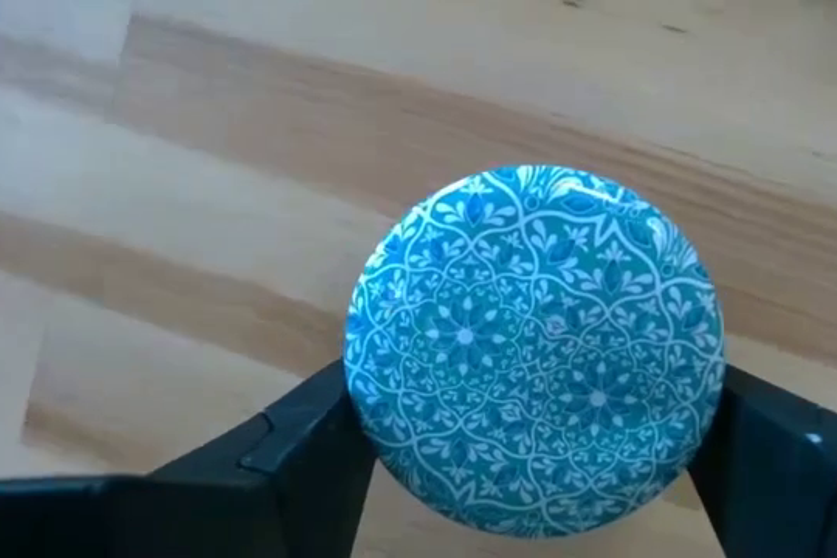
Query: fingertips—the pale blue holder at pixel (535, 354) distance?
Result: 3.4 centimetres
